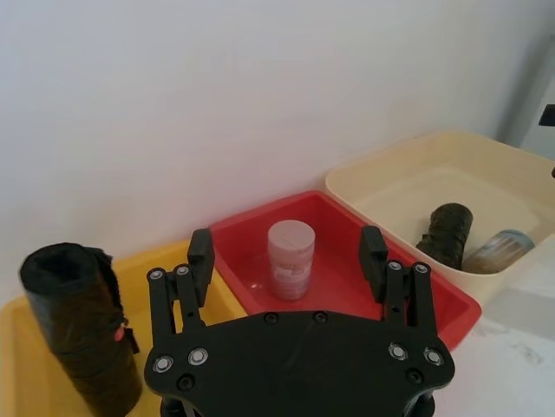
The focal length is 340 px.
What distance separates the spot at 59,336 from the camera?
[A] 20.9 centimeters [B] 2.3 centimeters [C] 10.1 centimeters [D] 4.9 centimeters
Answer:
A
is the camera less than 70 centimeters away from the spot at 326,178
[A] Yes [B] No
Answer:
A
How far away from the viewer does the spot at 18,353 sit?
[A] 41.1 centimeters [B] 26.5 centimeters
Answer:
B
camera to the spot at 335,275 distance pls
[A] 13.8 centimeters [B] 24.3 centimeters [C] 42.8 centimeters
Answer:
C
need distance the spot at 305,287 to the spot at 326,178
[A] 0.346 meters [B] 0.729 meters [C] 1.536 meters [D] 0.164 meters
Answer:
D
